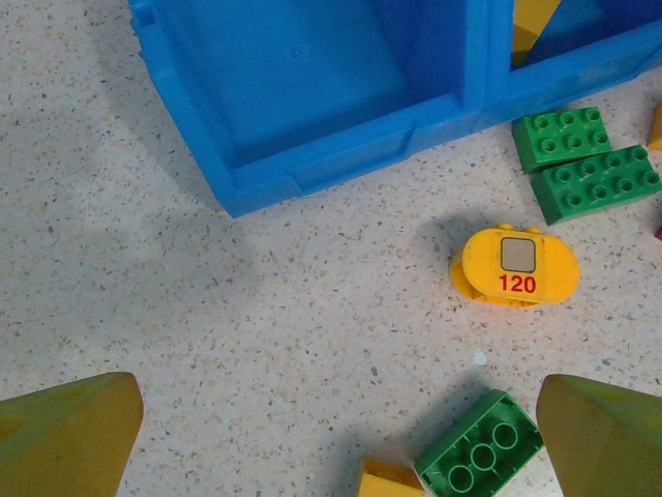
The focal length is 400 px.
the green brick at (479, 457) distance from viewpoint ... 0.213 m.
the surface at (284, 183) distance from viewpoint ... 0.219 m.
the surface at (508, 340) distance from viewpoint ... 0.241 m.
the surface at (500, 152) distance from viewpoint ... 0.269 m.
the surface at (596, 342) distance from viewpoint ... 0.238 m.
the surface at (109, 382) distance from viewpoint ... 0.083 m.
